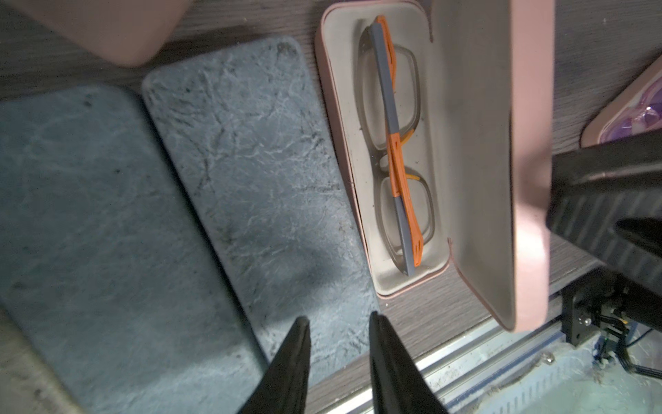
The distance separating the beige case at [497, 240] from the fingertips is 7.7 cm.
